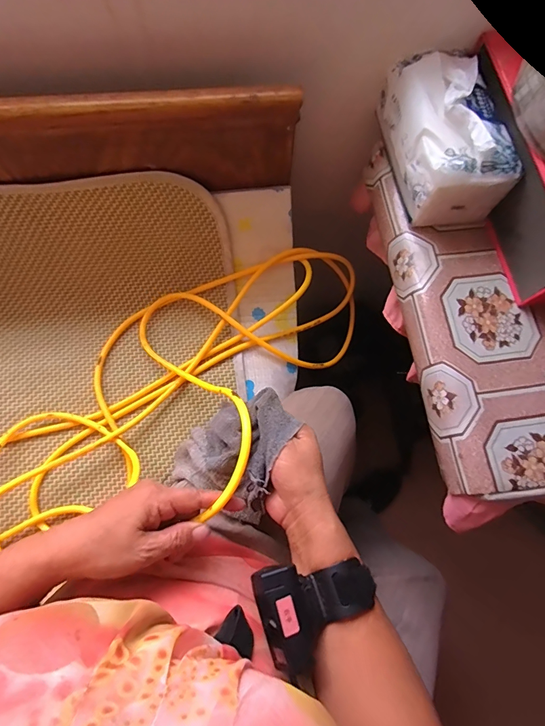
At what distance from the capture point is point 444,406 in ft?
1.23

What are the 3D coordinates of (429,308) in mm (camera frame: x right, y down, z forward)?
(165, -57, 398)

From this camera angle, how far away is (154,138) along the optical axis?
1.325 feet

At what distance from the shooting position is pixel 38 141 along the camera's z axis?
0.40 meters

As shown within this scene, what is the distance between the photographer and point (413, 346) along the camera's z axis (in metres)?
0.41

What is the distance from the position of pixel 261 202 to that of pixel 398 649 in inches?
18.91

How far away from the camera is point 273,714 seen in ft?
0.64

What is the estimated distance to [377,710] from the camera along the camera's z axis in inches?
10.05

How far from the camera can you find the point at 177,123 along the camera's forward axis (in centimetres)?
39.4

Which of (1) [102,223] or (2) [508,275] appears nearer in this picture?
(2) [508,275]

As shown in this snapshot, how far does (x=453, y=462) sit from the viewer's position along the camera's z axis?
1.197ft

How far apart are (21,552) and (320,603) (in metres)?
0.23

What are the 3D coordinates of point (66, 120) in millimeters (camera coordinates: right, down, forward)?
(-206, -244, 381)

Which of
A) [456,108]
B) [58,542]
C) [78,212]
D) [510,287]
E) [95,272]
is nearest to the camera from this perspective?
[58,542]

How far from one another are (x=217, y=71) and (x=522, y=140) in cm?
33.2

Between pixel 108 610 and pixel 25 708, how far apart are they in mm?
65

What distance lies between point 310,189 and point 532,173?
1.322 feet

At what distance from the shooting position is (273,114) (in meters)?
0.39

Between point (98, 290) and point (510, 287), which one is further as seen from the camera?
point (98, 290)

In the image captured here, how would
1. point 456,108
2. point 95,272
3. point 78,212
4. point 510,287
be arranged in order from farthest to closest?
1. point 95,272
2. point 78,212
3. point 510,287
4. point 456,108

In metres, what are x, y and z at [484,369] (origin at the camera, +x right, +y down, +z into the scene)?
(0.209, 0.006, 0.375)

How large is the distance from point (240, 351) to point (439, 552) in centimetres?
111.9

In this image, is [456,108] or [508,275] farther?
[508,275]
